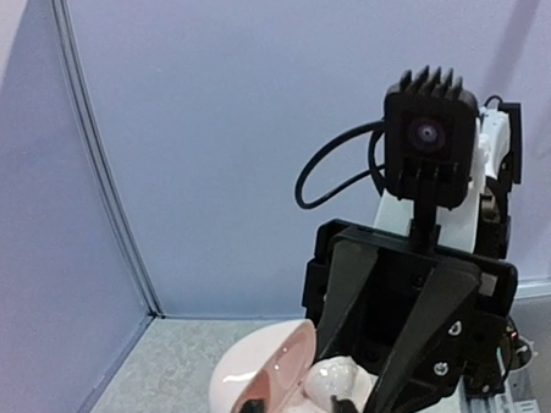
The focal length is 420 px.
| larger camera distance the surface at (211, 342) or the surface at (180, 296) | surface at (180, 296) |
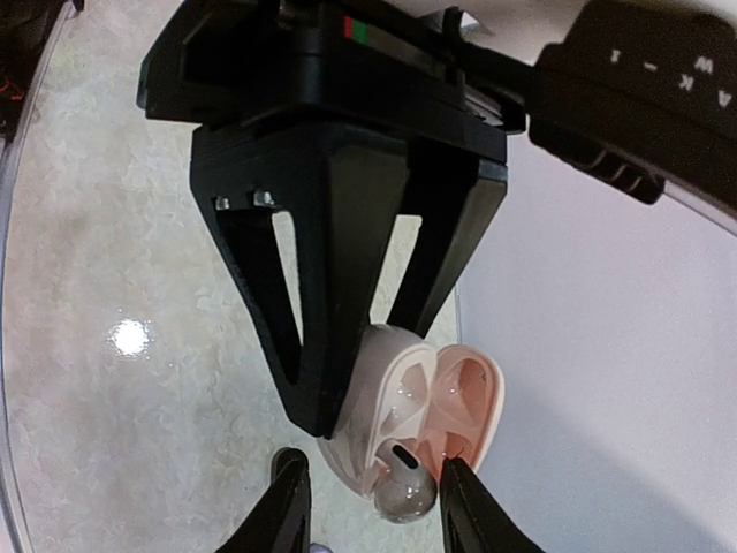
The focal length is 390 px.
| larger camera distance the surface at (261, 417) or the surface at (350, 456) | surface at (261, 417) |
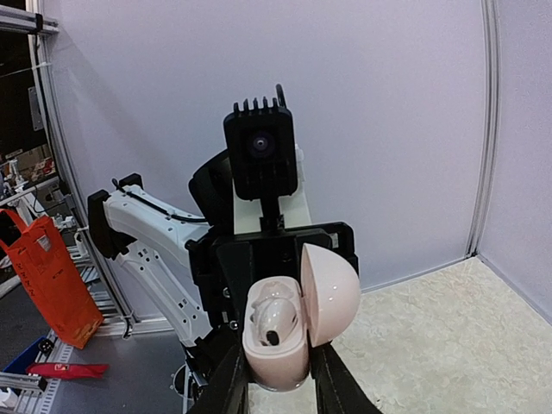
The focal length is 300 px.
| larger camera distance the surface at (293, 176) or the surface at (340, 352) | surface at (340, 352) |
